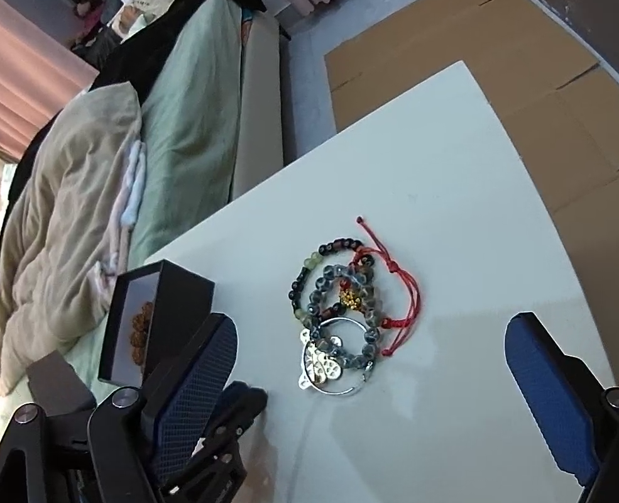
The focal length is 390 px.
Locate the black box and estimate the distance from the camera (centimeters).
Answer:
(161, 317), 30.7 centimeters

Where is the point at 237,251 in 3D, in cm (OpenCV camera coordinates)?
(-6.7, 0.1, 35.7)

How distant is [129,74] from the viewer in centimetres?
99.4

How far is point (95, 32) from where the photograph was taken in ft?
5.934

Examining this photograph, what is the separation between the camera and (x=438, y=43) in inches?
36.59

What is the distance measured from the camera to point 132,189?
0.626 metres

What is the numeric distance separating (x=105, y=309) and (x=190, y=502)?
0.420 m

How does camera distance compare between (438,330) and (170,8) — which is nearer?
(438,330)

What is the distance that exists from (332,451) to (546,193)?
0.604 metres

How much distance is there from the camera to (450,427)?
0.583 ft

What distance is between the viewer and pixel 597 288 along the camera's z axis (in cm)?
48.4

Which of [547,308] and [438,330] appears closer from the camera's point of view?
[547,308]

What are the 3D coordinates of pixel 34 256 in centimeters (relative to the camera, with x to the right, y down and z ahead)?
(-71.1, 3.1, 81.0)

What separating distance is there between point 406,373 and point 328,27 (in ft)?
4.902

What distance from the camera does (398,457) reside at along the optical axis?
7.48 inches

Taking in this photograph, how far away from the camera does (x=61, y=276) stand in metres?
0.547

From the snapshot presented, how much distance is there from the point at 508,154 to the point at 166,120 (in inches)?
26.98

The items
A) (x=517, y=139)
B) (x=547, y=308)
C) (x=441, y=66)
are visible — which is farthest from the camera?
(x=441, y=66)
